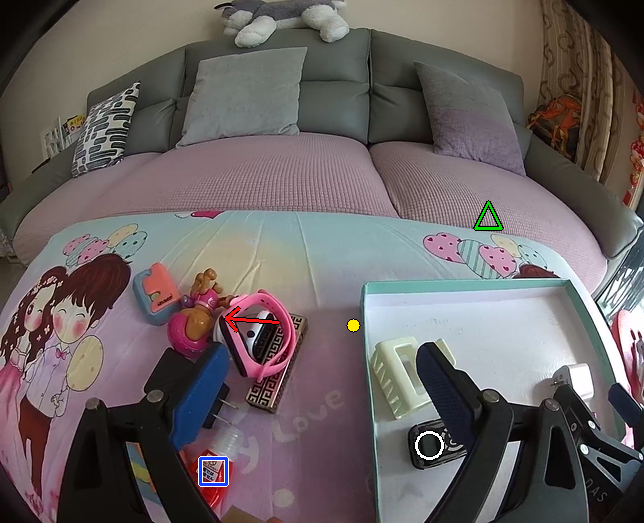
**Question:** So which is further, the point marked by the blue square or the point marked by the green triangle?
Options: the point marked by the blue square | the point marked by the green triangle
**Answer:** the point marked by the green triangle

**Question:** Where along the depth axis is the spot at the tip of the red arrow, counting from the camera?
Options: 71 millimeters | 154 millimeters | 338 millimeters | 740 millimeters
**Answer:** 154 millimeters

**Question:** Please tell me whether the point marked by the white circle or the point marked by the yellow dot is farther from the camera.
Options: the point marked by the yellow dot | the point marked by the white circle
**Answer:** the point marked by the yellow dot

